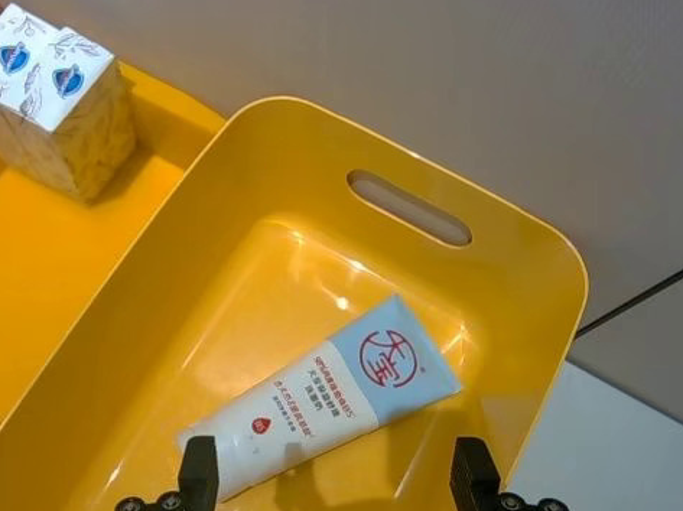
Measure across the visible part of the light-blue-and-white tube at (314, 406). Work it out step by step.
True span ≈ 5.6 cm
Edge pixels: (289, 366), (338, 444)
Apparent span = √((338 − 289)² + (444 − 366)²) = 92 px
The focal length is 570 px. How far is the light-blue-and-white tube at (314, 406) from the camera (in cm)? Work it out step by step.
Distance from the camera = focal length × true span ÷ apparent span = 570 × 5.6 ÷ 92 = 34.7 cm
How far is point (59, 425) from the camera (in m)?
0.292
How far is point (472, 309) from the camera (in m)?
0.374
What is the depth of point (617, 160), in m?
0.224
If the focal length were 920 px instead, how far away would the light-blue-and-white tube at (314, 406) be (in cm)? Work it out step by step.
Distance from the camera = focal length × true span ÷ apparent span = 920 × 5.6 ÷ 92 = 56.0 cm
